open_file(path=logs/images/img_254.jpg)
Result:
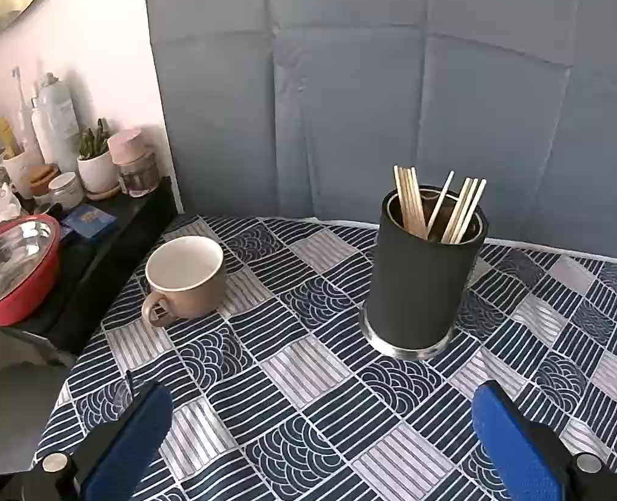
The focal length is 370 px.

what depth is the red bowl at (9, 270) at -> Approx. 38.0 centimeters.
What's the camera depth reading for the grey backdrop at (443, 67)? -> Approx. 41.8 centimeters.
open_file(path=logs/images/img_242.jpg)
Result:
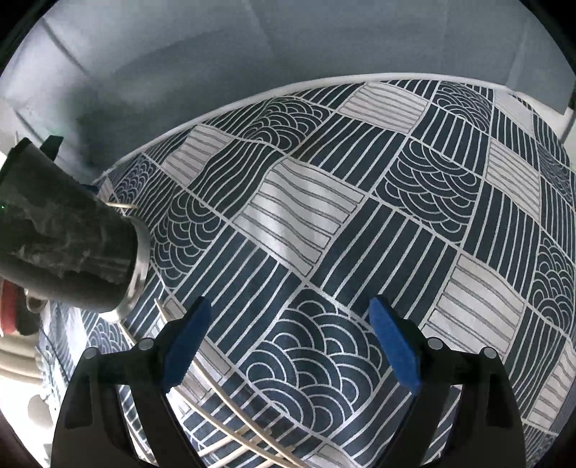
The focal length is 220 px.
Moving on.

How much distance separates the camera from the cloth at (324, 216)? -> Approx. 14.6 centimeters.
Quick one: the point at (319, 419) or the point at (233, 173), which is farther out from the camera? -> The point at (233, 173).
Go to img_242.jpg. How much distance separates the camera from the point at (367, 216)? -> Approx. 13.8 centimeters.
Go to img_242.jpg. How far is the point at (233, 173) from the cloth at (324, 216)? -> Approx. 9.3 centimeters.
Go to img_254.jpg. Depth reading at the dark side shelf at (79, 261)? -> Approx. 43.8 centimeters.
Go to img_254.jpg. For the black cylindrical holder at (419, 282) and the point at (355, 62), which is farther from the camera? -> The point at (355, 62).
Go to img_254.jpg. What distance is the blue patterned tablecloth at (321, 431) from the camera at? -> Approx. 33.8 centimeters.
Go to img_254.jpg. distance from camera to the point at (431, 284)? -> Approx. 33.9 centimeters.
